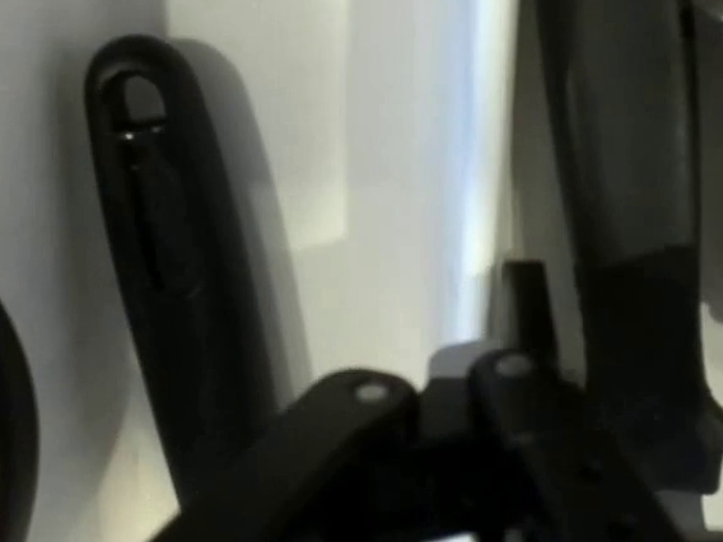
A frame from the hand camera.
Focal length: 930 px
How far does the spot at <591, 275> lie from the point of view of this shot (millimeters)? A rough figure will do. 177 millimetres
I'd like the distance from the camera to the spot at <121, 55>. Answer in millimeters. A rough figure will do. 186 millimetres
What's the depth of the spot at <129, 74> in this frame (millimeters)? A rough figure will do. 187 millimetres
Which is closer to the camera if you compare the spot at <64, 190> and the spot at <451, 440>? the spot at <451, 440>
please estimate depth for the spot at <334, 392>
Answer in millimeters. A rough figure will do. 120 millimetres
